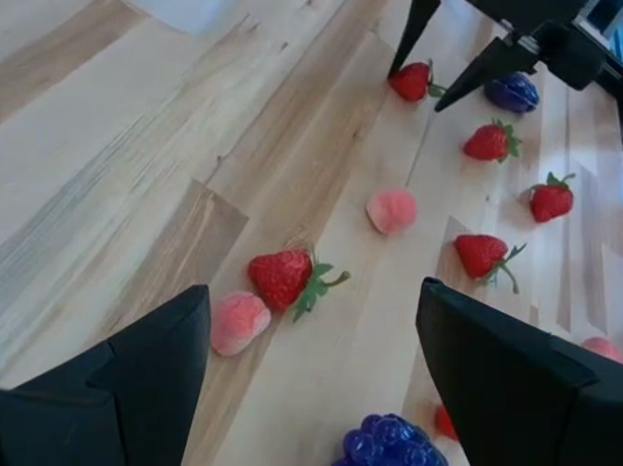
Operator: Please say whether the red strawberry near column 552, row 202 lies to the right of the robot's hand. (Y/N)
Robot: Y.
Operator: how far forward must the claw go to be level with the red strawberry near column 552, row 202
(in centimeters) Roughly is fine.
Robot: 27
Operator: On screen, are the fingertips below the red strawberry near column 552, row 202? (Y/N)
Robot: Y.
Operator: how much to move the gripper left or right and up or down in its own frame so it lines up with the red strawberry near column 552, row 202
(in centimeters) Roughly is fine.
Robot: right 24, then down 6
